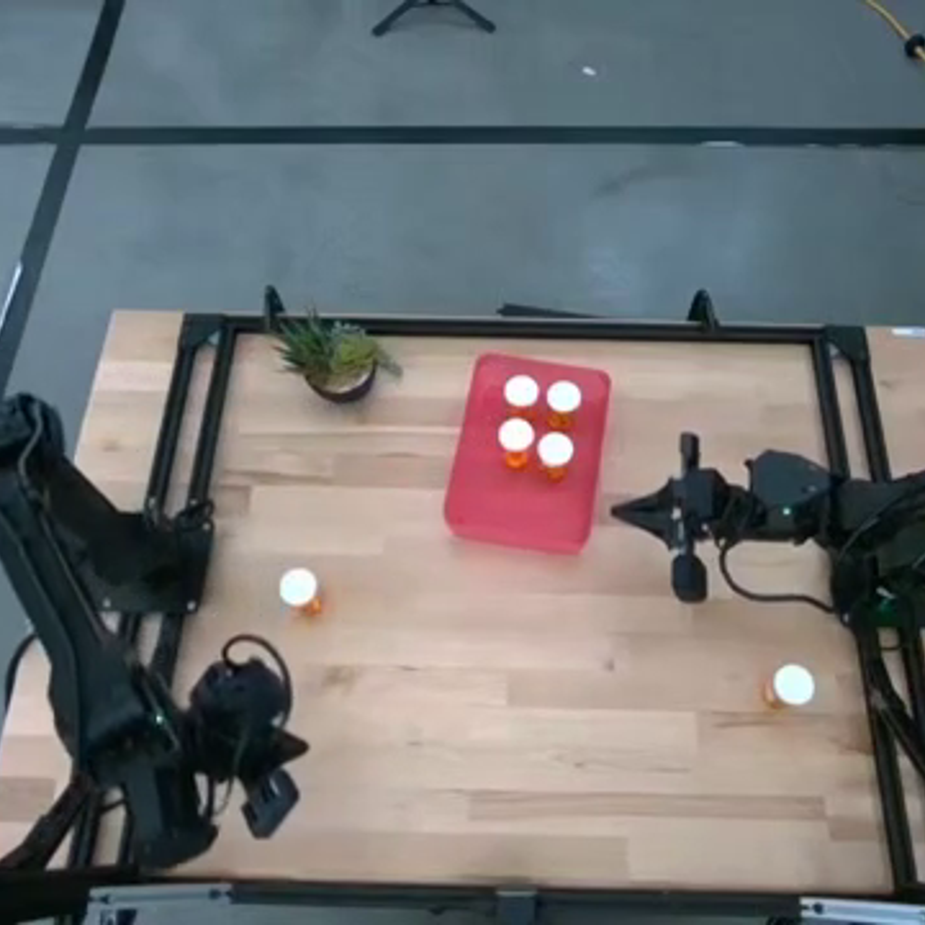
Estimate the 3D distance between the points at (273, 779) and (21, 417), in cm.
38.4
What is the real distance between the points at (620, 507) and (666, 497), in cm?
5.7
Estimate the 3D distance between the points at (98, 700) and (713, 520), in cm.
58.0
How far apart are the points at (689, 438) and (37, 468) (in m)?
0.65
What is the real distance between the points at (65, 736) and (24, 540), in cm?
15.4
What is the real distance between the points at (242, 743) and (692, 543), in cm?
50.1
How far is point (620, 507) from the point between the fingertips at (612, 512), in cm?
1.2
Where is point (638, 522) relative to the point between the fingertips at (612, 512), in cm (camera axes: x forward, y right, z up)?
-1.9, 2.7, -1.0
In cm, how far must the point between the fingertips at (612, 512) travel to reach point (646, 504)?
4.1
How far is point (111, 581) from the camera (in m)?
0.91
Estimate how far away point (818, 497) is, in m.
0.82
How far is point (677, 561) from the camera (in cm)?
87.4
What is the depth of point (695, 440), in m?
0.93
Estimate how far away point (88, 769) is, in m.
0.65
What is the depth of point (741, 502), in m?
0.89
